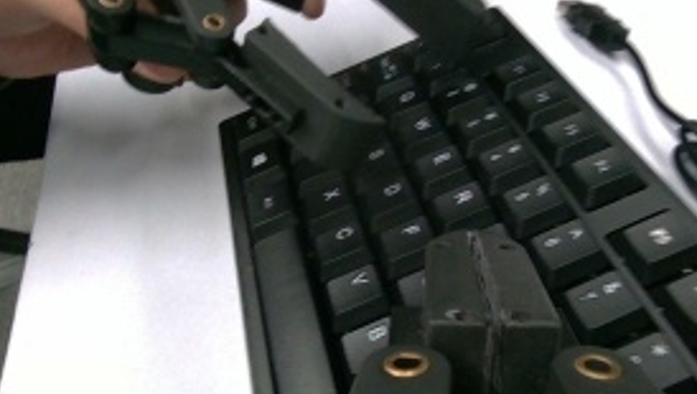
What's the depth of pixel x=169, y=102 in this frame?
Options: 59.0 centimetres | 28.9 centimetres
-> 28.9 centimetres
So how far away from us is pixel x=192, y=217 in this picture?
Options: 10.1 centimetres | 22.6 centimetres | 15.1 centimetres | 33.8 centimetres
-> 22.6 centimetres
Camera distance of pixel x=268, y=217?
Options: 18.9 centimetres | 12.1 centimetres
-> 18.9 centimetres
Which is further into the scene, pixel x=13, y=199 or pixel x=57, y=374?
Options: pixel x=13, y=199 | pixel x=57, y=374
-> pixel x=13, y=199
